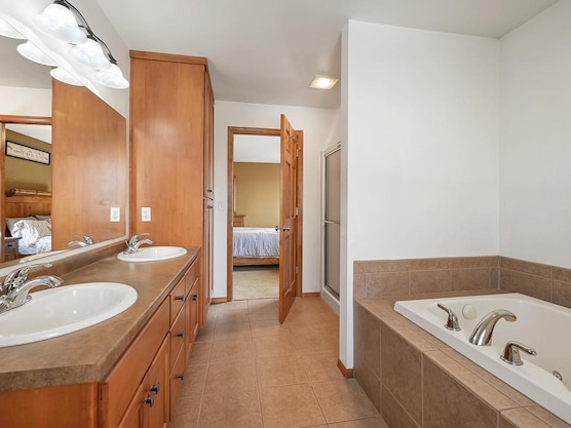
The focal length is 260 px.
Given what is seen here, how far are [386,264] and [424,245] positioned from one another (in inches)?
12.9

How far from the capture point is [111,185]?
5.71ft

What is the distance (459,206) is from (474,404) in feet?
4.52

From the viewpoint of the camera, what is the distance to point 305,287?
3.25m

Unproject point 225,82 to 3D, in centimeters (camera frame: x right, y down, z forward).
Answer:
(-61, -133, 259)

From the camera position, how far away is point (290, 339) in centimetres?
223

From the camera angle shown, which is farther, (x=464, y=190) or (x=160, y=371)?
(x=464, y=190)

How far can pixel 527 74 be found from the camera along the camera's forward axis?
68.0 inches

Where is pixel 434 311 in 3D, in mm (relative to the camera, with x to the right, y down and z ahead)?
(877, 572, 1524)

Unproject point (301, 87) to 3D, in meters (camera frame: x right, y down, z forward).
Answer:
(0.17, -1.33, 2.70)

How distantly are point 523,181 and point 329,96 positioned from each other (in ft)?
6.41

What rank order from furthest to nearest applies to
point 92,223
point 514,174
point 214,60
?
point 214,60
point 514,174
point 92,223

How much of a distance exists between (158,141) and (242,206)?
15.2 ft

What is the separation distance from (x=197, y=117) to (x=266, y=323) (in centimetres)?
198

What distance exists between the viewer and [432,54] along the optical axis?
183 cm

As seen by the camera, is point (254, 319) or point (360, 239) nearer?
point (360, 239)

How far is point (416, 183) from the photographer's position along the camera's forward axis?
1813mm

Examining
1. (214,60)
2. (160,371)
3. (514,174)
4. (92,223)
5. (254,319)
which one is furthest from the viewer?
(254,319)

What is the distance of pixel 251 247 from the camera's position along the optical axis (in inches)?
174

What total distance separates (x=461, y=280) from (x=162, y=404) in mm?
1990

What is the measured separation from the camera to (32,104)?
1023 mm

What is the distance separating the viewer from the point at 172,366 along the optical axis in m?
1.26
